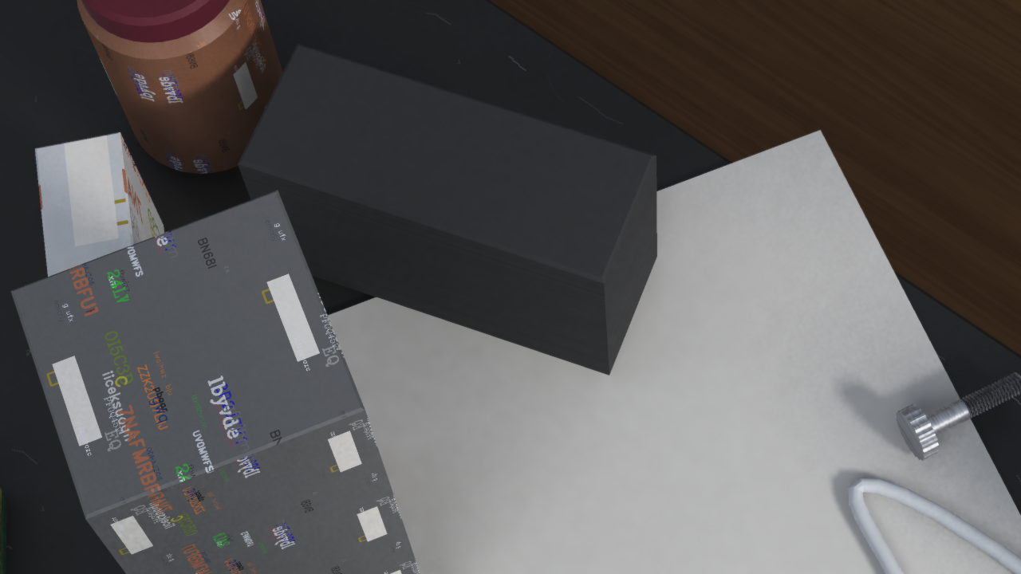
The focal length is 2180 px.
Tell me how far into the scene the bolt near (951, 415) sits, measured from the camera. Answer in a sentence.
The bolt near (951, 415) sits about 763 millimetres away.
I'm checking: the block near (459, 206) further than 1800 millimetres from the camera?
no
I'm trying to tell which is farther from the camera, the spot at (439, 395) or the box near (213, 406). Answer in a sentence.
The spot at (439, 395) lies farther out.
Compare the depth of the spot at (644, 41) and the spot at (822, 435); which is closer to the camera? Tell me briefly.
The spot at (822, 435), by the look of it.
